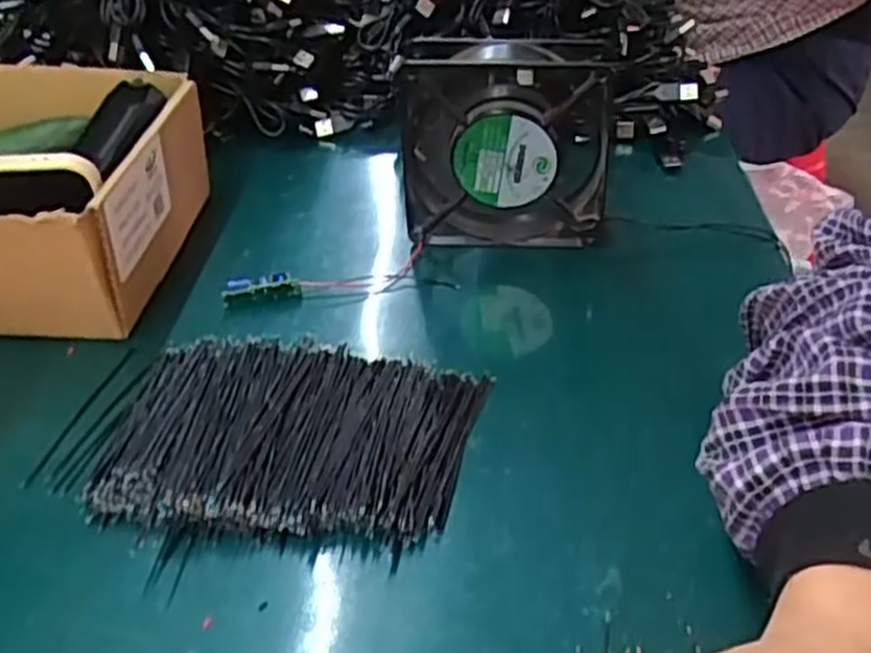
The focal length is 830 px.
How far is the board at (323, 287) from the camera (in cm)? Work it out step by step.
Opposite edges: (222, 297), (420, 257)
True span ~ 11.8 cm
Span in the image = sqrt((420 - 222)**2 + (297 - 257)**2) = 202 px
Depth = focal length * true span / span in the image = 830 * 11.8 / 202 = 48.5 cm
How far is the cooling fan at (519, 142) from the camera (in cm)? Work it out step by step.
Opposite edges: (400, 142), (611, 142)
True span ~ 12.8 cm
Span in the image = 611 - 400 = 211 px
Depth = focal length * true span / span in the image = 830 * 12.8 / 211 = 50.4 cm
